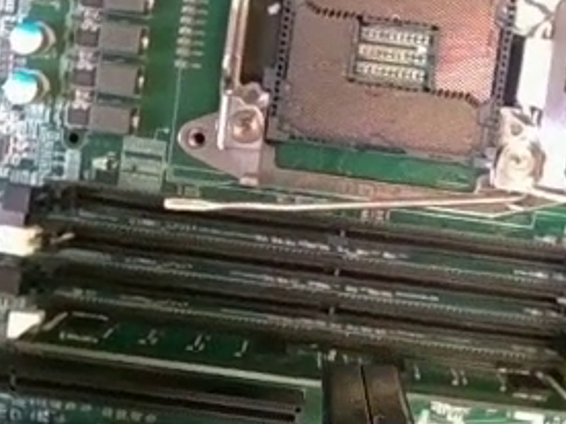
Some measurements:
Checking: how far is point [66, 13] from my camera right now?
20.7 cm, roughly.
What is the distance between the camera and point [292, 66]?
20.5 cm from the camera.
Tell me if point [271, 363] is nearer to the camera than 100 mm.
No.
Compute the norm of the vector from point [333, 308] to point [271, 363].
Close to 2.2 cm.
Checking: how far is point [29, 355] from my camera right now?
I'd estimate 21.8 cm.
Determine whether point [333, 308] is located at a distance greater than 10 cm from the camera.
Yes.
